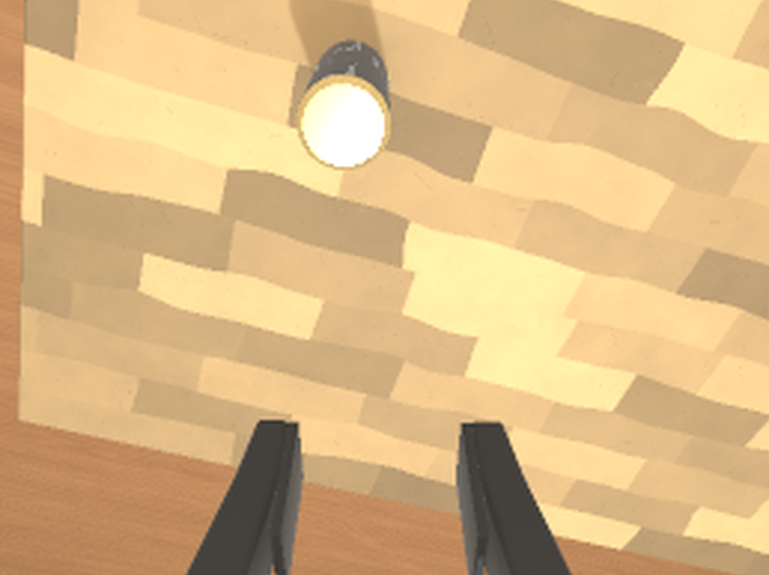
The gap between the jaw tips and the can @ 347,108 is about 9.3 inches.
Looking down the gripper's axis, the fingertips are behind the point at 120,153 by 14.4 inches.
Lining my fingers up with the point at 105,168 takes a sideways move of 8.6 inches to the left.
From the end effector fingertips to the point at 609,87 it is 16.0 inches.
